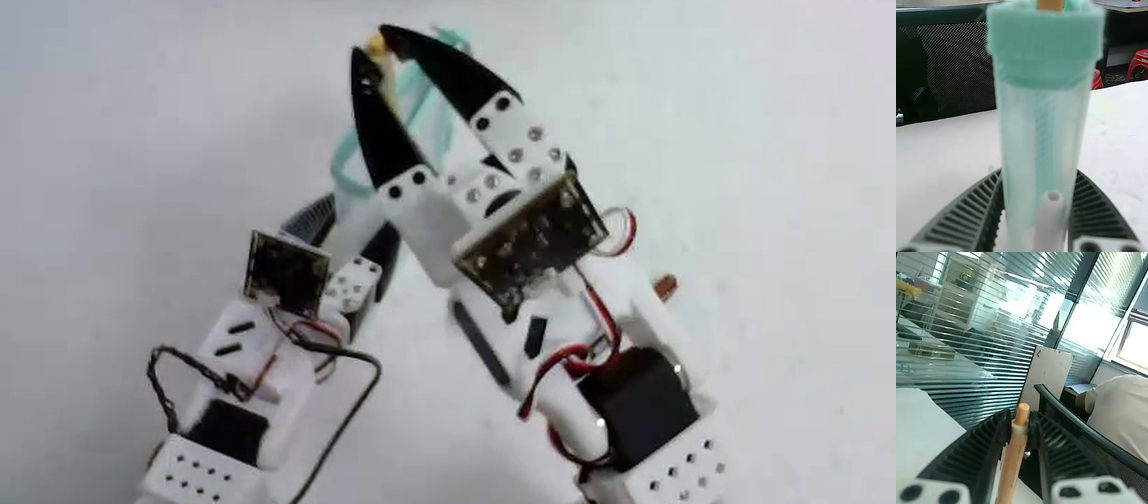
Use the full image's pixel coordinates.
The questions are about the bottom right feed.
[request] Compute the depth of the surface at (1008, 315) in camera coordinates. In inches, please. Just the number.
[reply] 38.9
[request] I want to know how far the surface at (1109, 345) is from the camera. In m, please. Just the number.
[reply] 1.948
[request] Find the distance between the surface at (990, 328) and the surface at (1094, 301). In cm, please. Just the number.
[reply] 78.1
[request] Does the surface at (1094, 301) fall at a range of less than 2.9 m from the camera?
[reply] Yes.
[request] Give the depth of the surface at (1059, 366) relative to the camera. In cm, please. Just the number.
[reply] 141.6
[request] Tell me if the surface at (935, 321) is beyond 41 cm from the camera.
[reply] Yes.
